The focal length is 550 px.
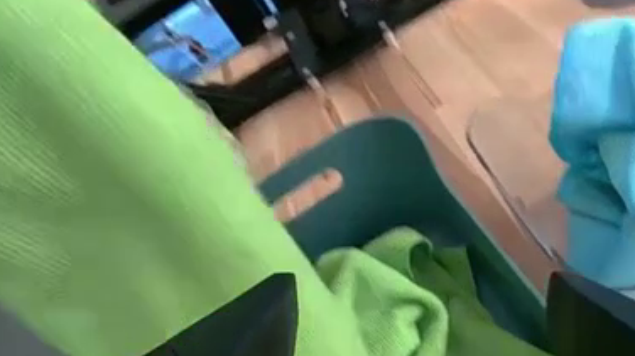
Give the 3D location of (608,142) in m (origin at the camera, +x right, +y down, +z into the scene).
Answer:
(0.172, -0.021, 0.306)

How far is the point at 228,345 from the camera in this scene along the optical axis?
73 millimetres

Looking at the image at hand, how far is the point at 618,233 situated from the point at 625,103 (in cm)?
8.0

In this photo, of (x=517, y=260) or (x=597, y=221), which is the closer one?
(x=597, y=221)

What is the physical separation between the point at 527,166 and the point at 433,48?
0.756 feet

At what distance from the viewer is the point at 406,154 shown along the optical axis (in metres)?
0.383

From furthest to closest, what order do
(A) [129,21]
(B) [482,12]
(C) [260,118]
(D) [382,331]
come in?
(A) [129,21], (C) [260,118], (B) [482,12], (D) [382,331]

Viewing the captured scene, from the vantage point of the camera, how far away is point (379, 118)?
0.377 m

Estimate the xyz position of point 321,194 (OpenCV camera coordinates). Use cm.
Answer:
(0.5, 1.4, 44.4)

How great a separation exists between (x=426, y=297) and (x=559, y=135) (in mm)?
129

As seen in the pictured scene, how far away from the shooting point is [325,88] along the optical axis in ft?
2.217

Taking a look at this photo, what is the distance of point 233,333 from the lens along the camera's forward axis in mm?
77

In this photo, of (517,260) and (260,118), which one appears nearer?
(517,260)

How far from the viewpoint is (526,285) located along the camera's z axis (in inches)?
11.46

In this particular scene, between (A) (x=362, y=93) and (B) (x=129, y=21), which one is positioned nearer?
(A) (x=362, y=93)

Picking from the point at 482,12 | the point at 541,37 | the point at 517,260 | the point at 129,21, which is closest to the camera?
the point at 517,260

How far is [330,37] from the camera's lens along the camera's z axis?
0.670 m

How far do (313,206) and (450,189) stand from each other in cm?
11.1

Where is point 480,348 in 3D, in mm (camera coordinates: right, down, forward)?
(95, 100, 307)

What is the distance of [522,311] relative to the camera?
343 mm

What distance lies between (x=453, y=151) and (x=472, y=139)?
0.066 ft

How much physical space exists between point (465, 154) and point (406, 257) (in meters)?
0.174

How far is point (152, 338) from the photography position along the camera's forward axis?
7.91 inches
